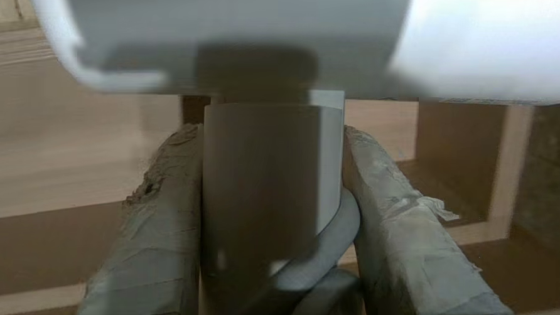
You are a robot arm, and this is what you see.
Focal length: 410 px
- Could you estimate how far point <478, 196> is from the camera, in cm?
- 33.3 cm.
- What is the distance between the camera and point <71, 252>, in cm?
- 32.9 cm.
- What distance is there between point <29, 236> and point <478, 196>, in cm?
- 38.1 cm.
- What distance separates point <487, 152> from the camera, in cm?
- 31.1 cm.
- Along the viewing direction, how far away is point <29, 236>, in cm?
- 34.7 cm.
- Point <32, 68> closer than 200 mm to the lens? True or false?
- False.
